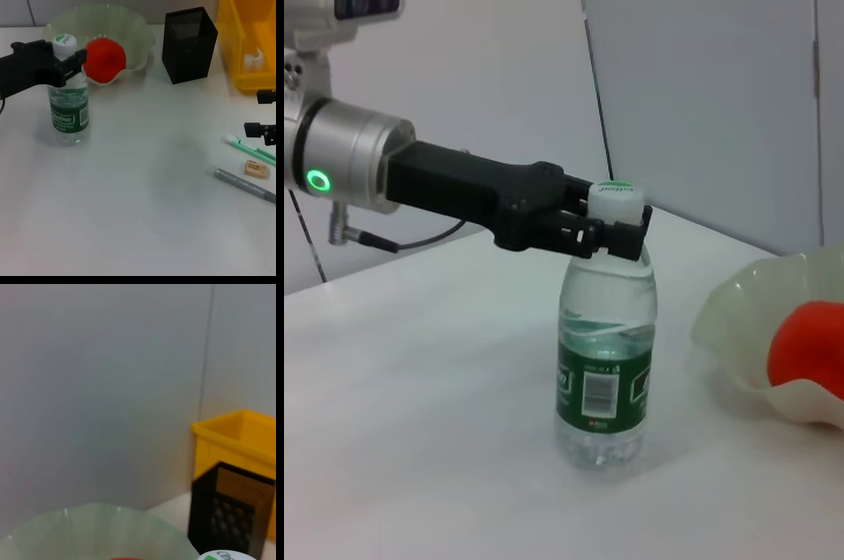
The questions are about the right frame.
distance from camera to pixel (x=613, y=21) (cm):
85
the bottle at pixel (x=605, y=365) distance to camera (cm):
43
pixel (x=752, y=340) depth value (cm):
54
estimated depth of pixel (x=329, y=489) (cm):
51
